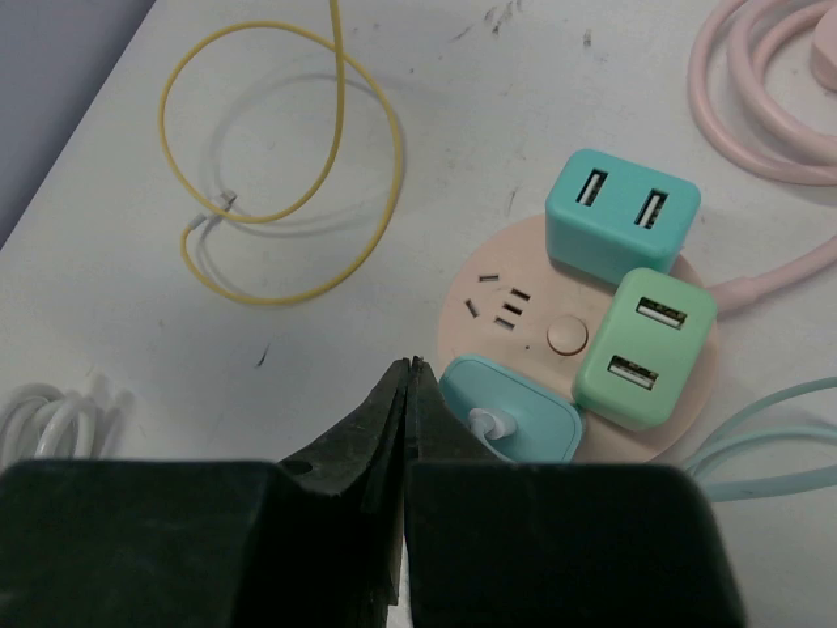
(1) In terms of width, is the teal two-port plastic charger block @ (620, 216) larger than 6 cm?
Solution: No
(2) Is the green cube @ (641, 359) narrow enough to go between the gripper's fingers at their full opening of 1 cm?
Solution: No
(3) What camera-frame translation would place the teal two-port plastic charger block @ (620, 216) exactly where the green cube @ (641, 359) is (left/right, up/down, forward/back)?
Solution: 0.2 cm right, then 4.0 cm down, then 1.0 cm back
